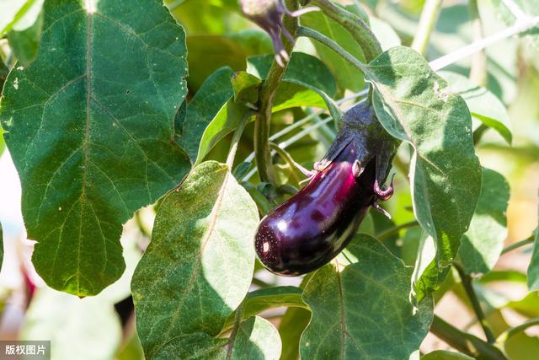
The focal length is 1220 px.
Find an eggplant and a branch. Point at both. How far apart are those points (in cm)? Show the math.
Eggplant: pixel (329, 200), depth ≈ 79.3 cm
Branch: pixel (332, 46), depth ≈ 80.6 cm
Offset across the image ≈ 10.1 cm
Depth offset = 80.6 - 79.3 = 1.3 cm
Straight-line distance = sqrt(offset across the image^2 + depth offset^2) = sqrt(10.1^2 + 1.3^2) = 10.2 cm
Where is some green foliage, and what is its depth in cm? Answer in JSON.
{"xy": [433, 148], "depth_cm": 79.2}
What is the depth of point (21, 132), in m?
0.817
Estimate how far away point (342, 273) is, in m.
0.871
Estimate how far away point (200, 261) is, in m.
0.816
